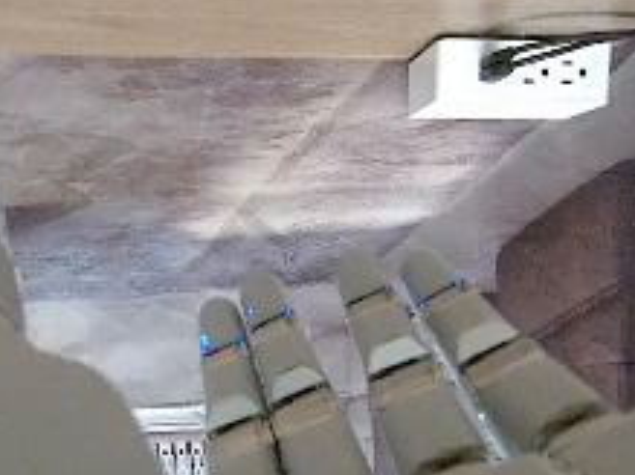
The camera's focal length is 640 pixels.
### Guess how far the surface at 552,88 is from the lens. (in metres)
About 0.559 m

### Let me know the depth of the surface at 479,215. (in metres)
About 0.613 m

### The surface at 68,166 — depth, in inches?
About 20.8 in

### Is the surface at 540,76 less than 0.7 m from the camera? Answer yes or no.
Yes

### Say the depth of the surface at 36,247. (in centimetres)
About 51.0 cm

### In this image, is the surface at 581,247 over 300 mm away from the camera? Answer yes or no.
Yes

